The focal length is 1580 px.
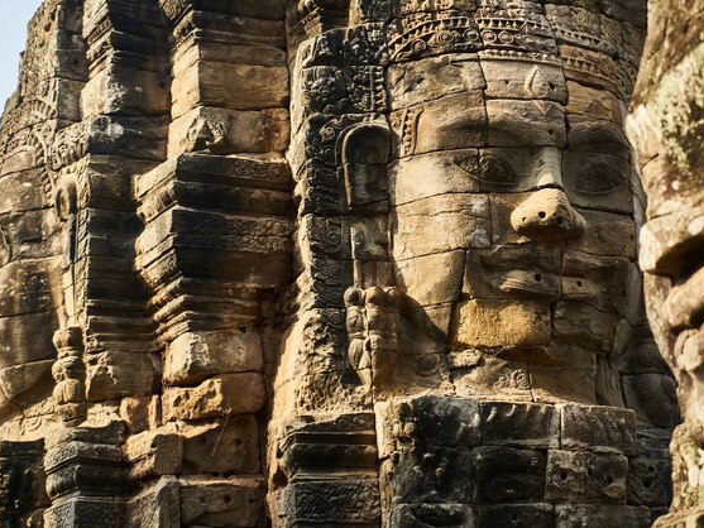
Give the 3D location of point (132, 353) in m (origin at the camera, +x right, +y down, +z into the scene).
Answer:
(-1.69, 0.68, 12.07)

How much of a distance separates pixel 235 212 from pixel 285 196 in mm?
394

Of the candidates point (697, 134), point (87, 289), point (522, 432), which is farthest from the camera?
point (87, 289)

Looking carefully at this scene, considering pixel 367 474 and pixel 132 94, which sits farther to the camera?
pixel 132 94

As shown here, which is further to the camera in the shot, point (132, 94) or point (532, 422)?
point (132, 94)

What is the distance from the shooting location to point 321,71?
1123 centimetres

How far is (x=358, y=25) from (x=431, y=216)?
5.19 feet

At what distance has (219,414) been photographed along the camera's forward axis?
11286mm

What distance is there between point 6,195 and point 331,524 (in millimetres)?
4889

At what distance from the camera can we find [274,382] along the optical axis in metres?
11.3

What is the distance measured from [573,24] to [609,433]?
3.07m

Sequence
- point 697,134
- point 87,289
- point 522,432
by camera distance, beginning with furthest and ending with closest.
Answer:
1. point 87,289
2. point 522,432
3. point 697,134

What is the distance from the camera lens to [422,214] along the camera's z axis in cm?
1084

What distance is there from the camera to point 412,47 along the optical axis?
11.2 metres

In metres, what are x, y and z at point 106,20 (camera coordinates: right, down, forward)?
(-2.01, -1.99, 12.89)

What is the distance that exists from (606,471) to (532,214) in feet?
5.83

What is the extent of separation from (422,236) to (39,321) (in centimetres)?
375

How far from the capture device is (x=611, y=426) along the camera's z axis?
1037 centimetres

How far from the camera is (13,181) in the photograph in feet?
44.4

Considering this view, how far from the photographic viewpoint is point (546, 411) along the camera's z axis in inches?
402

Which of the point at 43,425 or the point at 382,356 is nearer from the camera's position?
the point at 382,356

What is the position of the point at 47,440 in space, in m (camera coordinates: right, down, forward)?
(-2.35, 1.36, 12.12)

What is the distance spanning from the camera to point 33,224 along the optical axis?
13350mm
